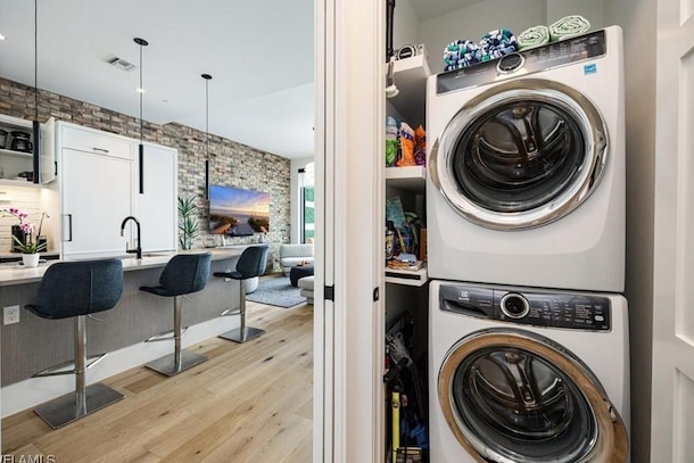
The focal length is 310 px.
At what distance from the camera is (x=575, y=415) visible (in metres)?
1.12

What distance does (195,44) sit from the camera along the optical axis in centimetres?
278

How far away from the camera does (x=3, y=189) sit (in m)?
3.22

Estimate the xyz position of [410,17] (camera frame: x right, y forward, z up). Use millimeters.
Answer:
(397, 1960, 1355)

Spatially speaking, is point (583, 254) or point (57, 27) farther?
point (57, 27)

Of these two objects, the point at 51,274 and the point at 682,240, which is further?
the point at 51,274

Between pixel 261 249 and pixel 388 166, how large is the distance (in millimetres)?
2171

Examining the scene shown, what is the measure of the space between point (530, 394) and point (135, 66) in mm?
4154

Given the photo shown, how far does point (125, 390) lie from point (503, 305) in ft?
8.41

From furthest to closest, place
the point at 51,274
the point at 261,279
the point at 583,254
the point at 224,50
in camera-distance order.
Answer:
1. the point at 261,279
2. the point at 224,50
3. the point at 51,274
4. the point at 583,254

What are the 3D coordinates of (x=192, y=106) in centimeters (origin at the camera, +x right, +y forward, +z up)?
(-213, 420, 172)

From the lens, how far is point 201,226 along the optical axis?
5.80 m

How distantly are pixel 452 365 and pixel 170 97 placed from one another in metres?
4.40

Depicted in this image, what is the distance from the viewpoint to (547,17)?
68.7 inches

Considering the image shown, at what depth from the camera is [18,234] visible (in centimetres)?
261

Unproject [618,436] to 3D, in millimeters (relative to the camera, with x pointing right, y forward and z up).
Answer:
(851, 984, -644)

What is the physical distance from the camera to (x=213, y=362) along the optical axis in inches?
104

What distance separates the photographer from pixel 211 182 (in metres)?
6.01

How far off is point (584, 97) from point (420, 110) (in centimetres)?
89

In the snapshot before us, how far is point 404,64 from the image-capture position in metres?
1.32

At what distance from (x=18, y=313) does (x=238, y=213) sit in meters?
4.63

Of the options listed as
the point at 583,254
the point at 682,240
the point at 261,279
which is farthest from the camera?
the point at 261,279

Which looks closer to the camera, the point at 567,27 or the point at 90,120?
the point at 567,27
